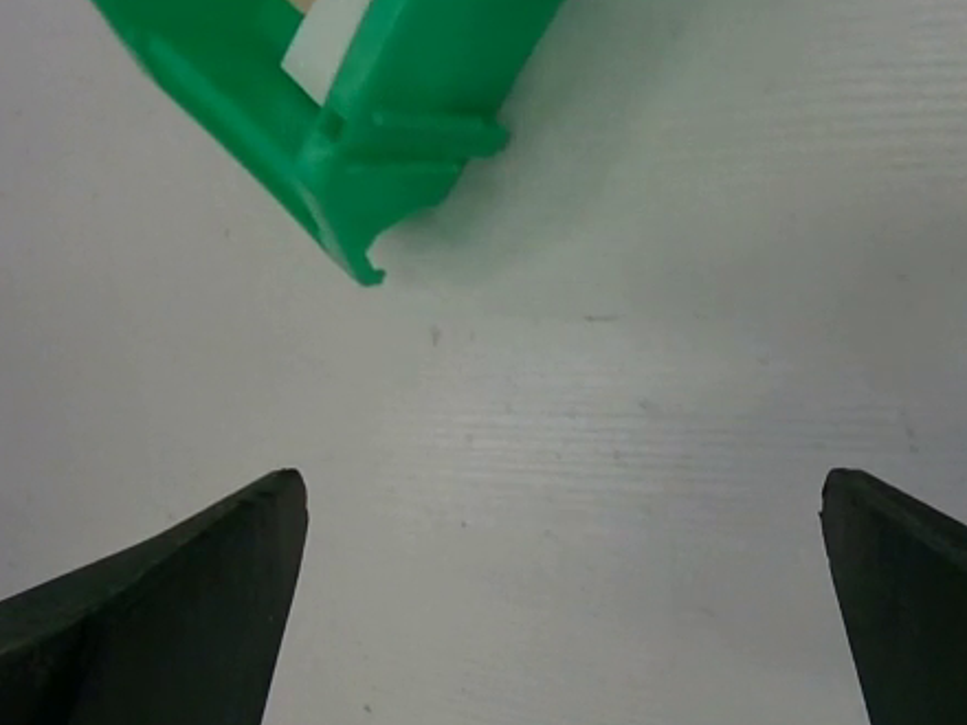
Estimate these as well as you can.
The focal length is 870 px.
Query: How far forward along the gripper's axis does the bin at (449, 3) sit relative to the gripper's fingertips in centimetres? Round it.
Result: 11 centimeters
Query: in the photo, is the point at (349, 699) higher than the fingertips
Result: No
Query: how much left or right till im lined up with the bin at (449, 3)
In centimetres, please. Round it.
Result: Left: 3 centimeters
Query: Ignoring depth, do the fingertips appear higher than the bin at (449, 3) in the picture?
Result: No
